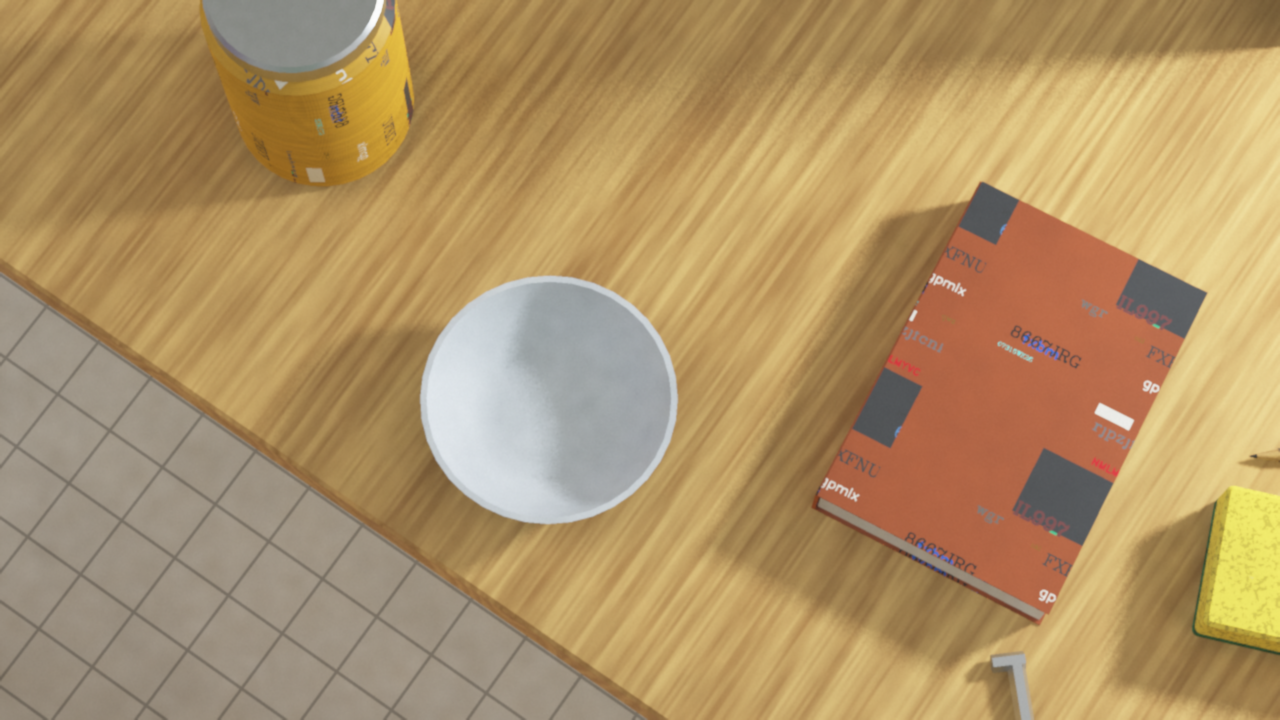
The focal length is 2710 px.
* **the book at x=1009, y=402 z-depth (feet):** 4
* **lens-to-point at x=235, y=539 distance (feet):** 6
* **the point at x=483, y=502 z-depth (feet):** 4
